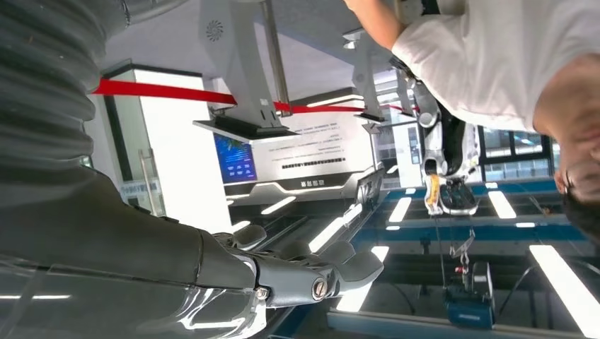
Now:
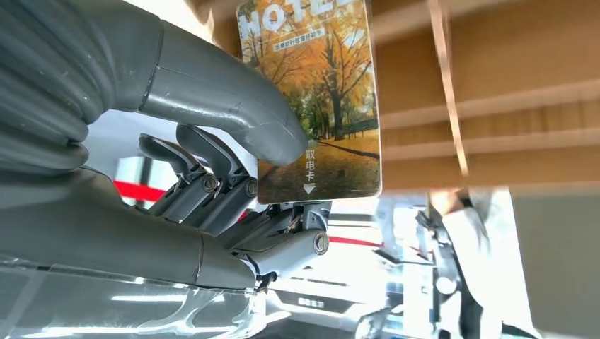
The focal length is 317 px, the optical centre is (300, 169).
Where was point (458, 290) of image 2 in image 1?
[438, 121]
